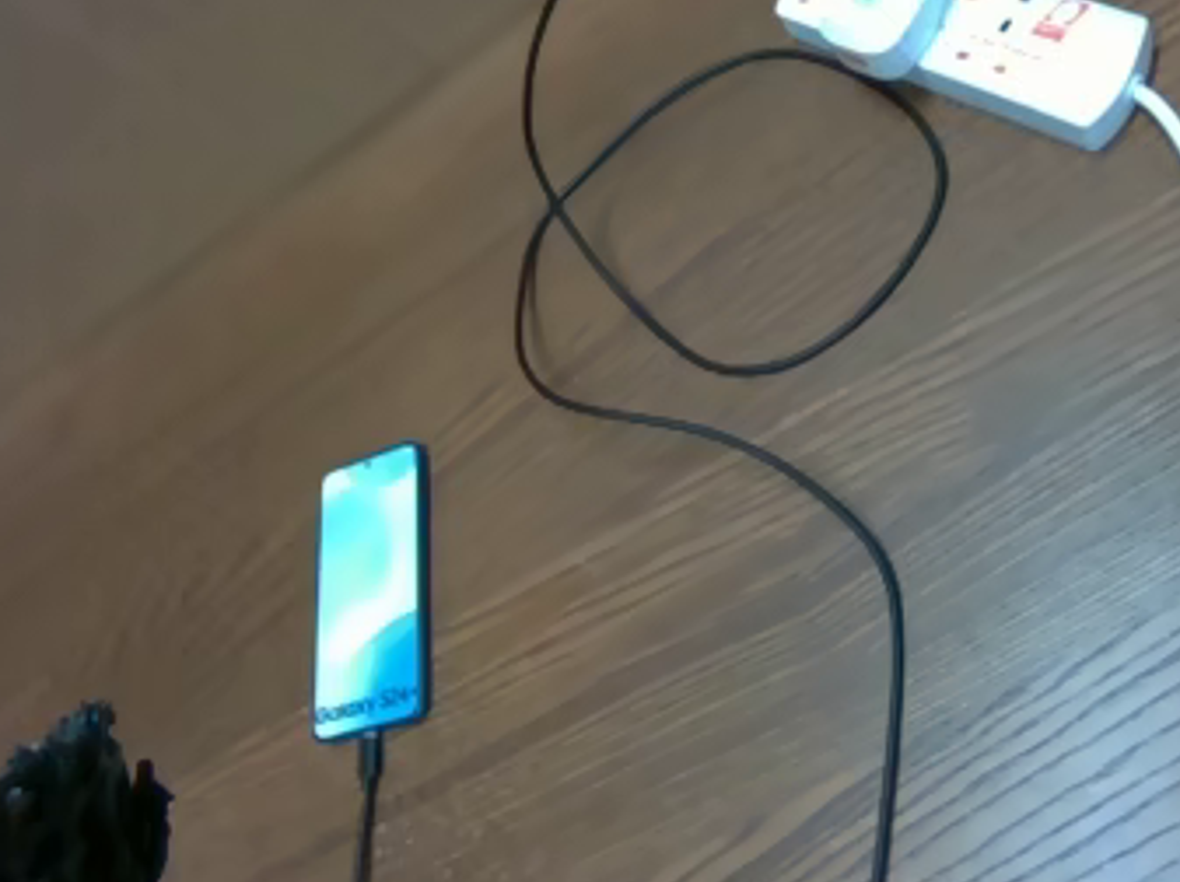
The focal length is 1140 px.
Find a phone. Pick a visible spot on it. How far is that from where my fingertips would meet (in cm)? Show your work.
Where the fingertips would meet: pixel (729, 802), depth ~ 9.5 cm
Phone: pixel (372, 579), depth ~ 63.1 cm
Ahead = object depth - fingertip depth = 63.1 - 9.5 = 53.6 cm
Right of the fingertips ~ -19.9 cm
Down from the fingertips ~ 7.4 cm
Straight-line distance = sqrt(ahead**2 + right**2 + down**2) = sqrt(53.6**2 + (-19.9)**2 + 7.4**2) = 57.7 cm
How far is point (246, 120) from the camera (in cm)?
76.4
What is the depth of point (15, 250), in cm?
78.3
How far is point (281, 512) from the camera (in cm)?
69.4
